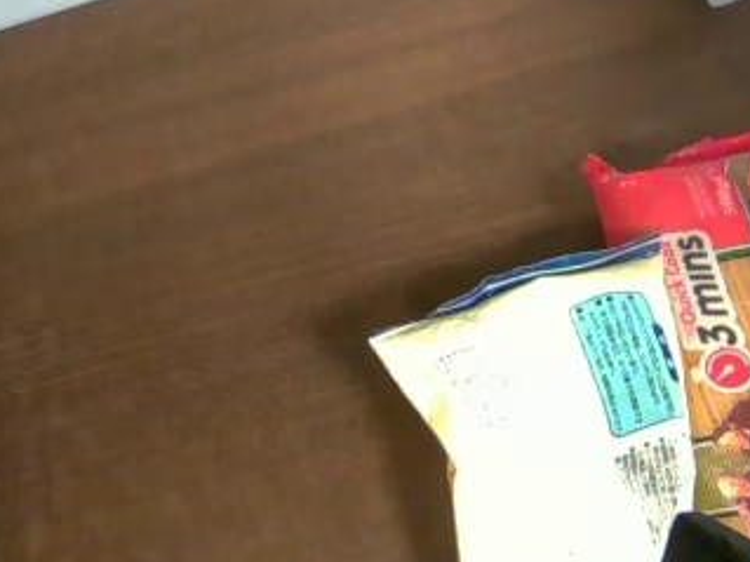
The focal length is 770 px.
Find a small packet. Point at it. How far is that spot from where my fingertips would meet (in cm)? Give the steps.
Where the fingertips would meet: at (281, 561), depth ≈ 9.5 cm
Small packet: at (534, 370), depth ≈ 32.6 cm
Ahead = object depth − fingertip depth = 32.6 − 9.5 = 23.1 cm
Right of the fingertips ≈ 10.6 cm
Down from the fingertips ≈ 0.0 cm
Total distance = √(ahead² + right² + down²) = √(23.1² + 10.6² + 0.0²) = 25.4 cm
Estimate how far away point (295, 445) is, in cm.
37.2
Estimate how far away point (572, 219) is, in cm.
39.3
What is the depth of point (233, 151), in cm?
44.3
